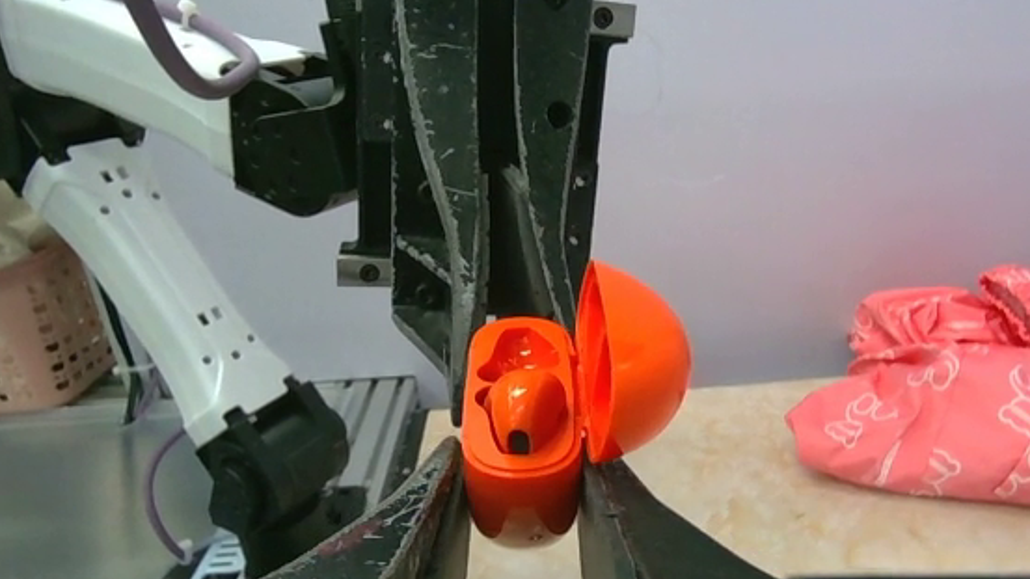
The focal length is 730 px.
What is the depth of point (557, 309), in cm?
17.1
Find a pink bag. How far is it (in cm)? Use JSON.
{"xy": [999, 393], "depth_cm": 55.3}
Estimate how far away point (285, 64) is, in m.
0.325
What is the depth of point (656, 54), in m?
0.682
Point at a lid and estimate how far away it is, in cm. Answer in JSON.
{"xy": [630, 337], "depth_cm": 12.7}
